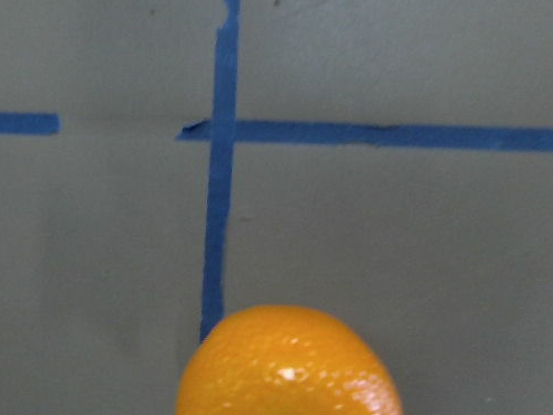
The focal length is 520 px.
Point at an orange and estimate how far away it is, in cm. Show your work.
Location: (281, 383)
Edges: (180, 382), (391, 382)
Size in pixels = 391 − 180 = 211 px
Real size ≈ 7.2 cm
Distance = focal length × real size ÷ size in pixels = 520 × 7.2 ÷ 211 = 17.7 cm
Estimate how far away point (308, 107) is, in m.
0.220
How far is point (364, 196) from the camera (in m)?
0.214
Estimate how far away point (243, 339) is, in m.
0.173
